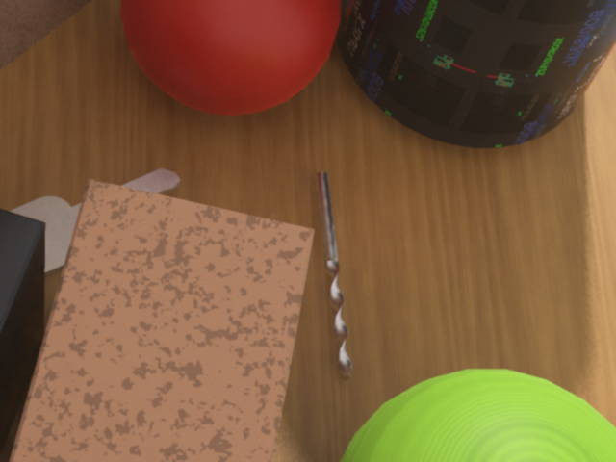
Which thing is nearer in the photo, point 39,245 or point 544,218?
point 39,245

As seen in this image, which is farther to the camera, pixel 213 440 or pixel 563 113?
pixel 563 113

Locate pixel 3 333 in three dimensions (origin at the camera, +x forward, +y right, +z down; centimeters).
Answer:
(28.7, -6.4, 2.2)

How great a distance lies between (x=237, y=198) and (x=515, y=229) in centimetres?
8.2

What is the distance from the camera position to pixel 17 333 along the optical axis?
1.005ft

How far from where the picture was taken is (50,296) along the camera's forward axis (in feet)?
1.191

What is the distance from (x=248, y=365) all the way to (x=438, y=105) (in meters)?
0.123

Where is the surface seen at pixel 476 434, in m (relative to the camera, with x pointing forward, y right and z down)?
(0.291, 0.036, 0.044)

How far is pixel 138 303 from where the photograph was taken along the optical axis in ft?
0.973

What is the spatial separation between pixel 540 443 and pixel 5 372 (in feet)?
0.393

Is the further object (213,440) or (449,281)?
(449,281)

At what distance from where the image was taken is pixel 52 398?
11.15 inches

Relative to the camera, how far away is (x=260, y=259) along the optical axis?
0.307 metres

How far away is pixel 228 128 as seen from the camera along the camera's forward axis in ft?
1.304

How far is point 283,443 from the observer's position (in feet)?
1.165

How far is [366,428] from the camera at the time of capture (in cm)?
31.1

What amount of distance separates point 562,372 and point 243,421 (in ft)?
0.407

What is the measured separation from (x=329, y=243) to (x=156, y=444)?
0.113 m

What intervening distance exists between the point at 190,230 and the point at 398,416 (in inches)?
2.47

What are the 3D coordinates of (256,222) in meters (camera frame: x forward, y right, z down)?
(0.311, -0.012, -0.002)

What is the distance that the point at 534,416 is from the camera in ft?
0.970
